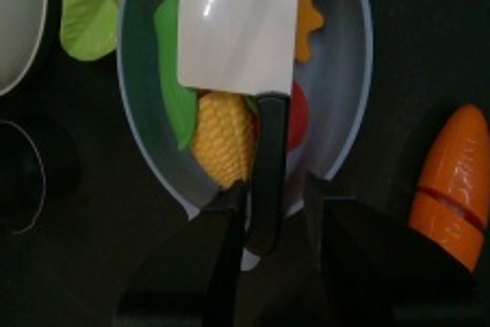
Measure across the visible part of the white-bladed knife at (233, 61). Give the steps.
Physical span ≈ 4.8 cm
Opposite edges: (178, 58), (290, 66)
Apparent span = √((290 - 178)² + (66 - 58)²) = 112 px
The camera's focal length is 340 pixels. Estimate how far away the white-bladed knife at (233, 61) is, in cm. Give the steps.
Depth = focal length · physical span / apparent span = 340 · 4.8 / 112 = 14.6 cm
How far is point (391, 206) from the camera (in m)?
0.191
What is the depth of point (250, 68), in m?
0.140
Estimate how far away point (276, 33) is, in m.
0.136
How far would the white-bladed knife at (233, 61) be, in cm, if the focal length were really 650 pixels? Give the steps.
Depth = focal length · physical span / apparent span = 650 · 4.8 / 112 = 27.9 cm
